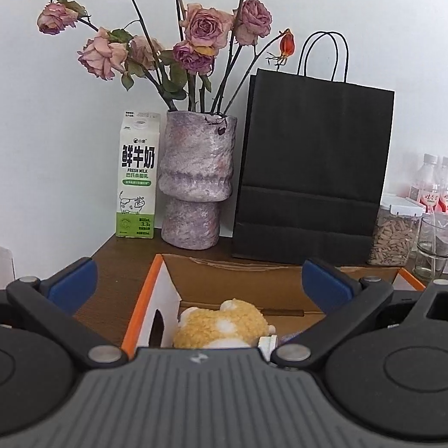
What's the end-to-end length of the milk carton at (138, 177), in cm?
about 23.4cm
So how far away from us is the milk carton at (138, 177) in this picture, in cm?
about 57.3cm
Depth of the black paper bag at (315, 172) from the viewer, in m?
about 0.524m
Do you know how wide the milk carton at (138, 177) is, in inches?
about 2.7in
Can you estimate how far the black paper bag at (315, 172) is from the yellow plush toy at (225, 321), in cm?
about 33.6cm
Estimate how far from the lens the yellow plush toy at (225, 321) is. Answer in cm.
about 27.2cm
